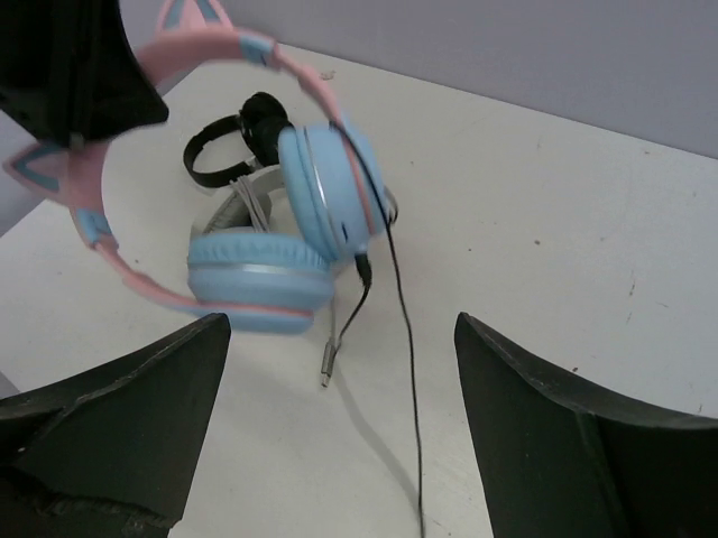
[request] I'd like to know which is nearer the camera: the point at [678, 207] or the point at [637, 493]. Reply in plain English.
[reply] It's the point at [637, 493].
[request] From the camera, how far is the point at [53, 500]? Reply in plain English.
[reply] Close to 6.6 cm.
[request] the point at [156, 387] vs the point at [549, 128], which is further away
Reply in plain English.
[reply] The point at [549, 128] is farther.
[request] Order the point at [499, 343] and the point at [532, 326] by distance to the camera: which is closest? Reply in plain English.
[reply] The point at [499, 343] is nearer the lens.
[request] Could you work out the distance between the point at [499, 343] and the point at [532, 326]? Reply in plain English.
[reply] Straight line: 38.9 cm.
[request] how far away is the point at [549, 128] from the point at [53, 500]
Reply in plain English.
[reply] Somewhere around 67.5 cm.
